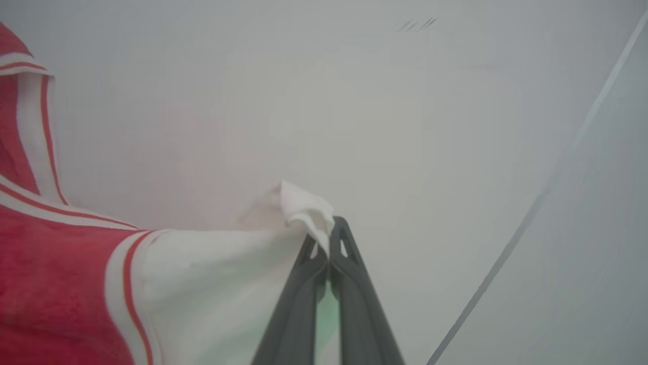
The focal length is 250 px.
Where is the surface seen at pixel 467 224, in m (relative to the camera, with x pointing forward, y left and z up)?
(0.456, -0.264, -0.077)

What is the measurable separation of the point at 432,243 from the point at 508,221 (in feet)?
0.470

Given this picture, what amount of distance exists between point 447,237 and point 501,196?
120mm

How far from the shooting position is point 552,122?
1.397 ft

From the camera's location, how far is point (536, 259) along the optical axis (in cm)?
44.6

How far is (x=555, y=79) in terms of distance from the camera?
0.416 m

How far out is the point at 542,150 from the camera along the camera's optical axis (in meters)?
0.432

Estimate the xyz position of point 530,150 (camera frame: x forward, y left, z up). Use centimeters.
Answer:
(43.2, -36.5, 5.6)

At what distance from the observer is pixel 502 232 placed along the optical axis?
1.490 ft

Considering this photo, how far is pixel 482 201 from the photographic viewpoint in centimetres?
44.9

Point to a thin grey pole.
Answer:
(529, 217)

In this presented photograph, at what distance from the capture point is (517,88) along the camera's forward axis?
419mm

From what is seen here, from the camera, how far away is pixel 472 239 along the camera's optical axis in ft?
1.512

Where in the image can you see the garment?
(61, 284)
